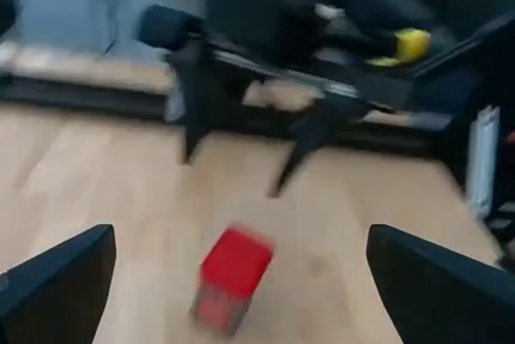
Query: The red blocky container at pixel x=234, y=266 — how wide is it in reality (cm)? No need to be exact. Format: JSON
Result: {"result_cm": 4}
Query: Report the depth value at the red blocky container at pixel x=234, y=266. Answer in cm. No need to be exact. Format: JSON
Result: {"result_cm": 31}
